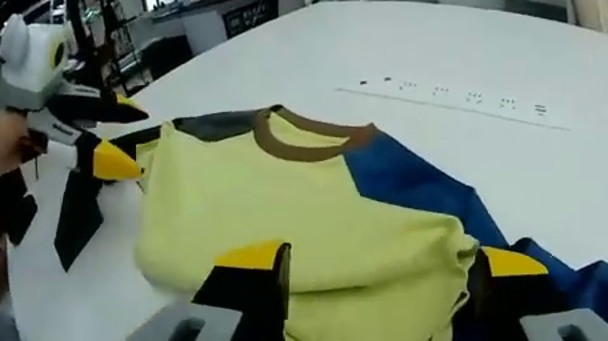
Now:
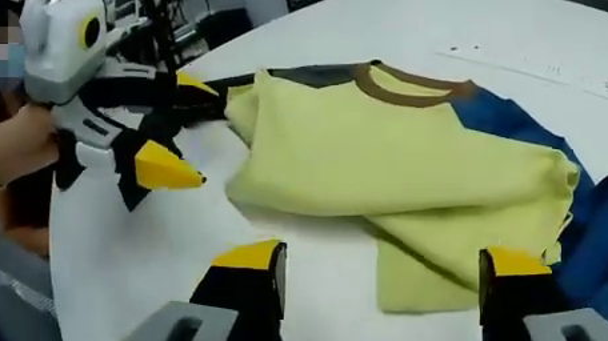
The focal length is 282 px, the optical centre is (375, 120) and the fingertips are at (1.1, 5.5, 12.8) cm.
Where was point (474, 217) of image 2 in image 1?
[360, 300]
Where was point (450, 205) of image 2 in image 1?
[335, 287]
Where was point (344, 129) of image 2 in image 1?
[234, 192]
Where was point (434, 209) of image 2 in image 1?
[319, 291]
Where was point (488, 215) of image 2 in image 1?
[375, 297]
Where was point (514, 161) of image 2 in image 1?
[403, 232]
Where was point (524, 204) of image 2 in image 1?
[414, 284]
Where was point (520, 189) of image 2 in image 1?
[410, 266]
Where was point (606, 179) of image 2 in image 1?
[516, 247]
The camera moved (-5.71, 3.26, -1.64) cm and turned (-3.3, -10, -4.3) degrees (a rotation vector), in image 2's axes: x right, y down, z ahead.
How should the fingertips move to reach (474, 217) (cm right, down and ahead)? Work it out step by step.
Match in image 1: (360, 300)
Lens distortion: too large to triangulate
Depth by eye ≈ 16.1 cm
Right of the camera ≈ 6.1 cm
Down from the camera ≈ 6.1 cm
From the fingertips = (right, down, depth) − fingertips = (6.1, 6.1, 16.1) − (1.1, 5.5, 12.8) = (5.0, 0.6, 3.3) cm
If I closed now, would that point be between the fingertips? no
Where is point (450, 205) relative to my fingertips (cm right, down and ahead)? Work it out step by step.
Match in image 1: (335, 287)
Lens distortion: too large to triangulate
Depth by eye ≈ 16.1 cm
Right of the camera ≈ 4.5 cm
Down from the camera ≈ 5.2 cm
From the fingertips = (right, down, depth) − fingertips = (4.5, 5.2, 16.1) − (1.1, 5.5, 12.8) = (3.4, -0.3, 3.3) cm
If I closed now, would that point be between the fingertips? no
